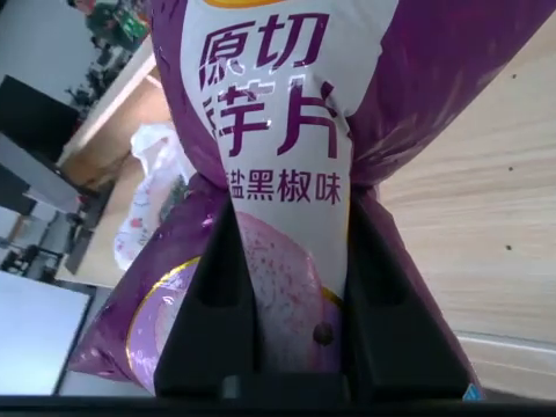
The depth at point (536,350) is 22.6 cm.
Depth-wise, of point (279,260) and point (536,289), the nearer is point (279,260).
Along the viewing axis, point (510,175) lies beyond point (386,293) by 19.2 cm.
The vector from point (386,293) to point (510,175) has a length of 24.2 cm.
Going straight from point (458,322) to point (279,260) covers 23.1 cm.
The actual distance between point (536,289) and point (536,350) is close to 3.6 cm.
The z-distance from the camera to point (492,298) is 25.3 cm.
Looking through the camera, point (458,322) is about 26.4 cm away.
